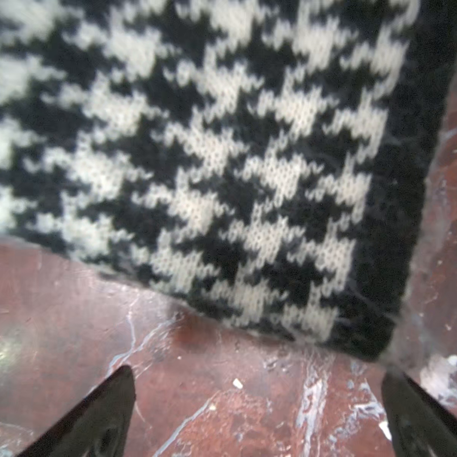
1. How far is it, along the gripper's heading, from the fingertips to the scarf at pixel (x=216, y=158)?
Approx. 0.029 m
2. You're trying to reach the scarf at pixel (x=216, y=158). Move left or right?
Left
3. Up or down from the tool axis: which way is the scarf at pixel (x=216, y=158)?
Up
